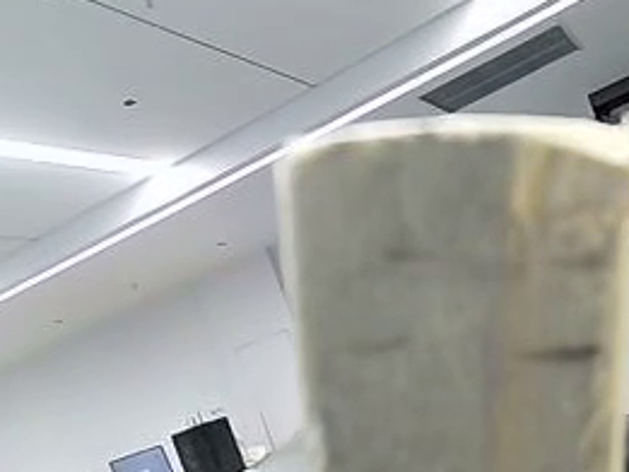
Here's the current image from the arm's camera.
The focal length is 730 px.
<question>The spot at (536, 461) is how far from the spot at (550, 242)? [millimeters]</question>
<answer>18 mm</answer>
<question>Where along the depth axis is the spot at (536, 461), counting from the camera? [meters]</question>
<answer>0.055 m</answer>
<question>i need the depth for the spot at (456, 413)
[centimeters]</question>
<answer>5.7 cm</answer>
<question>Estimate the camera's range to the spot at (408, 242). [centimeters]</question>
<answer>5.8 cm</answer>
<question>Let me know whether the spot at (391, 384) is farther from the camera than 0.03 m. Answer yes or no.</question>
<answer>yes</answer>
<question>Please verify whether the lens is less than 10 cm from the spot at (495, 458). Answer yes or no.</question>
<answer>yes</answer>
